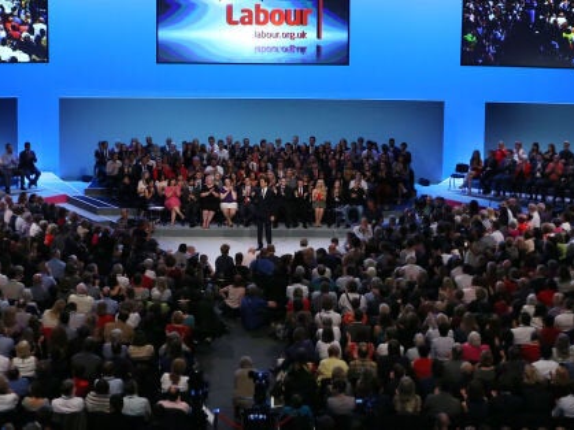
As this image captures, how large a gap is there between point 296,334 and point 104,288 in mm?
2692

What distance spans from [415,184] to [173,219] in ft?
20.1

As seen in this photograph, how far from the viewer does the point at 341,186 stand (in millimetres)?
20580

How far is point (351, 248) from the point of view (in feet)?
51.3

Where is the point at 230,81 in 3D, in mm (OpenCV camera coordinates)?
(-1114, -2648, 23572)

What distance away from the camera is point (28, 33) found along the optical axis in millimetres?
22811

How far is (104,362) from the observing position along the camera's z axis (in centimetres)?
1010

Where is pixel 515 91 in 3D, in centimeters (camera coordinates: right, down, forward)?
(456, -247, 2384)

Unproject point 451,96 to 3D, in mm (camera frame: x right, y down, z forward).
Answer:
(3295, -2376, 23957)

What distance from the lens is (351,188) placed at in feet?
67.3

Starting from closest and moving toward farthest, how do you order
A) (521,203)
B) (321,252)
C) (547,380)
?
(547,380) → (321,252) → (521,203)

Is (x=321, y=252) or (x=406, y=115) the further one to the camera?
(x=406, y=115)

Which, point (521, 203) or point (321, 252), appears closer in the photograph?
point (321, 252)

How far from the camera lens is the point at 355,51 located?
933 inches

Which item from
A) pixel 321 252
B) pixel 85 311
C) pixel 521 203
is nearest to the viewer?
pixel 85 311

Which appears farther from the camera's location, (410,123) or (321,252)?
(410,123)

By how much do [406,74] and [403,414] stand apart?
50.1 ft

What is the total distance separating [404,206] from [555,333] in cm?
1038

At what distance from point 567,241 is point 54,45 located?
11.9 metres

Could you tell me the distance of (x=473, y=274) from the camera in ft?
44.9

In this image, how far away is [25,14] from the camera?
22.7 meters

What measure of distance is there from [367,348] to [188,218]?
32.6 ft

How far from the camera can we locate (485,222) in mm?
16769
